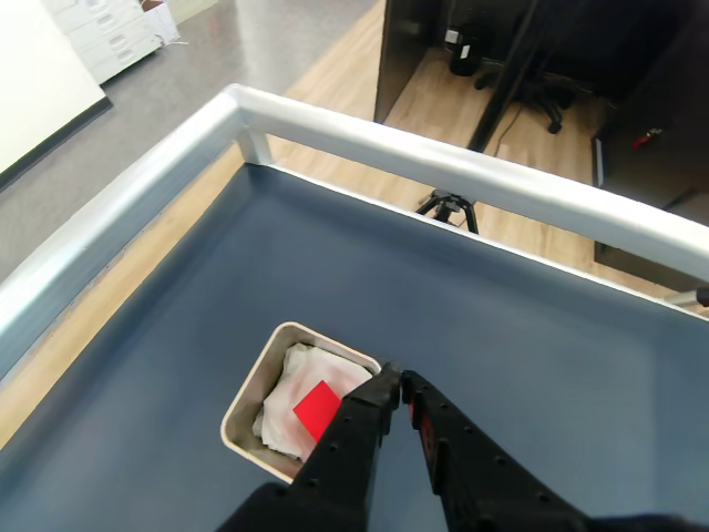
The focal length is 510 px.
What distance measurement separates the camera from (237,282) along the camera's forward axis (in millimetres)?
292

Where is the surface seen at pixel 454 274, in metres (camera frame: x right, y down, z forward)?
(0.065, 0.013, 0.292)

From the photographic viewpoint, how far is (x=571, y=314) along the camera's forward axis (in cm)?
27.4

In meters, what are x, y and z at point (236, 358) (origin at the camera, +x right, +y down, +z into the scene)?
(-0.057, 0.057, 0.261)

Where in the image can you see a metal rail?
(366,126)

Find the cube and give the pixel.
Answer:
(318, 411)

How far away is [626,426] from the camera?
0.230 meters

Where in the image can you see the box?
[246, 402]

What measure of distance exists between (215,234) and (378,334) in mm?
123

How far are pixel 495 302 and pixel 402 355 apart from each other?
64 millimetres

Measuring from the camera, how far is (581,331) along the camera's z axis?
0.267 m

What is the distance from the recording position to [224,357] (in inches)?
10.32

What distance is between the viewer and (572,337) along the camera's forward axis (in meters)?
0.265

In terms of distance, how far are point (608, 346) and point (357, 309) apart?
5.95 inches

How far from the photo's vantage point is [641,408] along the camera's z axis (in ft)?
0.770

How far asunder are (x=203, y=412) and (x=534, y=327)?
18.7cm

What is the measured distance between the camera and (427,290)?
0.286 m
